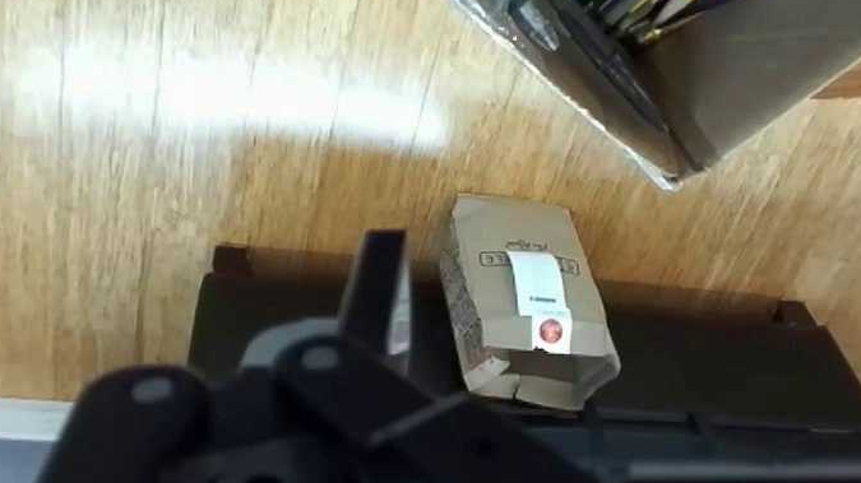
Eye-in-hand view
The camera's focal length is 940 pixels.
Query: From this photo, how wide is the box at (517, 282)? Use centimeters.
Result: Approx. 23.7cm
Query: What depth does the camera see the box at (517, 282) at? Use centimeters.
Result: Approx. 145.8cm
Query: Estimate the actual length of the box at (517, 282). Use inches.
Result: Approx. 14.6in
